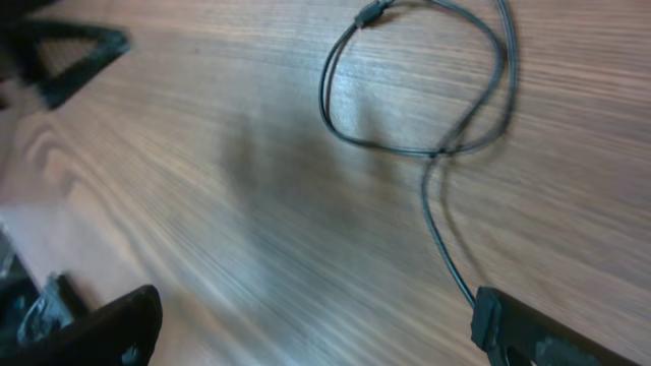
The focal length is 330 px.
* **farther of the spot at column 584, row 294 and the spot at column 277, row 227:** the spot at column 277, row 227
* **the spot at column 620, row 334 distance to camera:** 15 centimetres
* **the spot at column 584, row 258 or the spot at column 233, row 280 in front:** the spot at column 584, row 258
